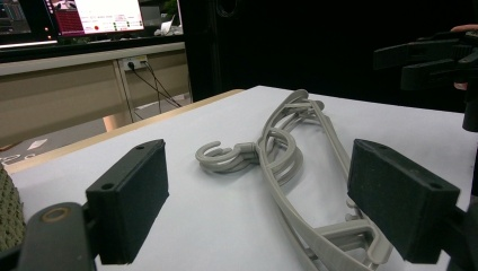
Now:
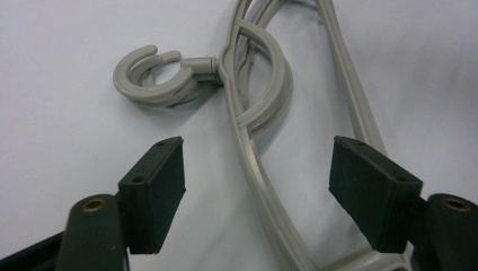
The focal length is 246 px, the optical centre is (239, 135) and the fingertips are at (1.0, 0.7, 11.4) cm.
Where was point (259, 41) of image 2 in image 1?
[280, 136]
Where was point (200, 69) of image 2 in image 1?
[245, 148]
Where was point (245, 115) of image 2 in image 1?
[271, 164]
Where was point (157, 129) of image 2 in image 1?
[216, 184]
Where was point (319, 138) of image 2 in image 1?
[325, 189]
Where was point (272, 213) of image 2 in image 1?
[289, 219]
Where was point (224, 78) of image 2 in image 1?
[259, 150]
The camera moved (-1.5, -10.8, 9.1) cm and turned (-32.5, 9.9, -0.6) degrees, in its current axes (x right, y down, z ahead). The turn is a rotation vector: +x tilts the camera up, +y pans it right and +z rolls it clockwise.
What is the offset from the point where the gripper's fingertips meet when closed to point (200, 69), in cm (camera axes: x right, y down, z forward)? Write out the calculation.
Same point in image 1: (245, 148)
Lens distortion: small
With the camera's turn undone = (245, 148) rotated by (32.5, -9.9, 0.6) degrees = (199, -5)
Disparity in y = -5 - 69 = -74 px
Pixels from centre = -5 - 135 = -140 px
Depth = (focal length * move down - pixels from centre * move ahead) / disparity = (246 * (-10.8) - (-140) * 9.1) / (-74) = (-2656.8 - (-1274)) / (-74) = -1382.8 / (-74) = 18.7 cm
Right of the camera = (x - centre x) * depth / focal length = (200 - 239) * 18.7 / 246 = -3.0 cm
Down from the camera = (y - centre y) * depth / focal length = (69 - 135) * 18.7 / 246 = -5.0 cm
Offset = (right, down, depth) - fingertips = (-3.0, -5.0, 18.7) - (1.0, 0.7, 11.4) = (-4.0, -5.7, 7.3) cm
Between the fingers? no
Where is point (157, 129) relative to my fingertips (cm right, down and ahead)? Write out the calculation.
Same point in image 1: (216, 184)
Lens distortion: small
With the camera's turn undone = (216, 184) rotated by (32.5, -9.9, 0.6) degrees = (169, 38)
Disparity in y = 38 - 129 = -91 px
Pixels from centre = 38 - 135 = -97 px
Depth = (focal length * move down - pixels from centre * move ahead) / disparity = (246 * (-10.8) - (-97) * 9.1) / (-91) = (-2656.8 - (-882.7)) / (-91) = -1774.1 / (-91) = 19.5 cm
Right of the camera = (x - centre x) * depth / focal length = (157 - 239) * 19.5 / 246 = -6.5 cm
Down from the camera = (y - centre y) * depth / focal length = (129 - 135) * 19.5 / 246 = -0.5 cm
Offset = (right, down, depth) - fingertips = (-6.5, -0.5, 19.5) - (1.0, 0.7, 11.4) = (-7.5, -1.2, 8.1) cm
Between the fingers? no
